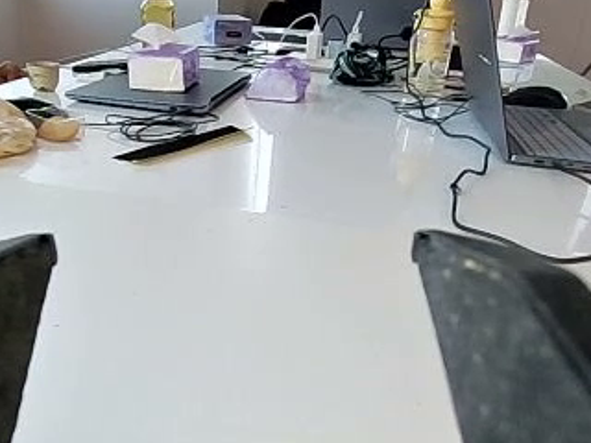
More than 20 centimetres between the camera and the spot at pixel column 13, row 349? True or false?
false
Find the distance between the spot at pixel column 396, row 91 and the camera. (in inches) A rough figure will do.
44
